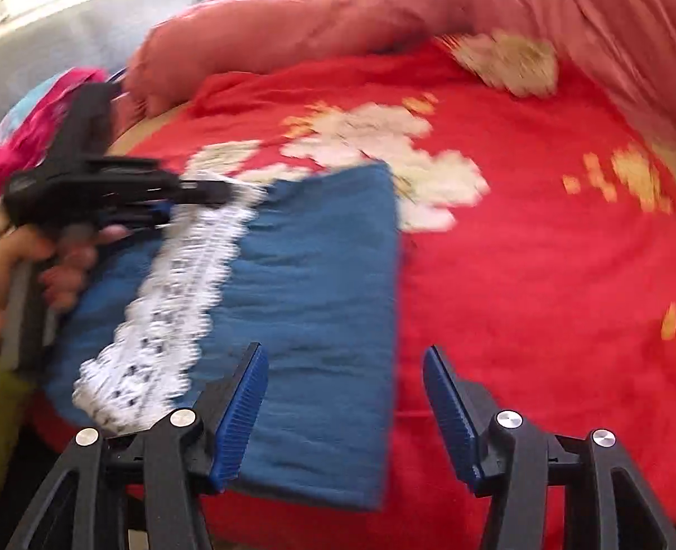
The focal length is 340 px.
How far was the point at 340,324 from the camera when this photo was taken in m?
0.172

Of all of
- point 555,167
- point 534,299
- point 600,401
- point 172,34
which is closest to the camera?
point 600,401

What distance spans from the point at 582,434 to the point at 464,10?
1.965 ft

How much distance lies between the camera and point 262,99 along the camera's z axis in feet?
1.822

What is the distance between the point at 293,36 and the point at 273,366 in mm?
633

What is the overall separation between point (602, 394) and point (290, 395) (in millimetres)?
153

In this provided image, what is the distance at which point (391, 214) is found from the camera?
0.224 metres

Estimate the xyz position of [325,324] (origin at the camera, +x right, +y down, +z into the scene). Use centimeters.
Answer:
(-0.6, 2.5, 17.4)

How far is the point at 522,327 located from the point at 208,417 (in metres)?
0.154

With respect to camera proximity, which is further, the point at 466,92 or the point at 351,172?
the point at 466,92

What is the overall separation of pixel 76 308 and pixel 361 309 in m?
0.222

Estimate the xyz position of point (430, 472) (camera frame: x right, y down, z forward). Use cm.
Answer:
(3.9, 8.5, 12.7)

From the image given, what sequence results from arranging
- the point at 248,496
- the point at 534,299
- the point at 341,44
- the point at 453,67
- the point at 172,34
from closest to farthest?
the point at 248,496 → the point at 534,299 → the point at 453,67 → the point at 341,44 → the point at 172,34

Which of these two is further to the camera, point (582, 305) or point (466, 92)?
point (466, 92)

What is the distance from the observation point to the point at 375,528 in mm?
121

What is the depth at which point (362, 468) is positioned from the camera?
0.124 meters

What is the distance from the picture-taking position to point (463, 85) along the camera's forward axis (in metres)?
0.439

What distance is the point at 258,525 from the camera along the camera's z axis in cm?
13.8

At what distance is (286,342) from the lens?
174 millimetres

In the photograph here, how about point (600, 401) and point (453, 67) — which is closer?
point (600, 401)

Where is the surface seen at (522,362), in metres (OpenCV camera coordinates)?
(0.089, 0.043, 0.146)

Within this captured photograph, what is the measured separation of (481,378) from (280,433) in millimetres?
97

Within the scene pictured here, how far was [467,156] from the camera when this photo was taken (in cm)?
30.5
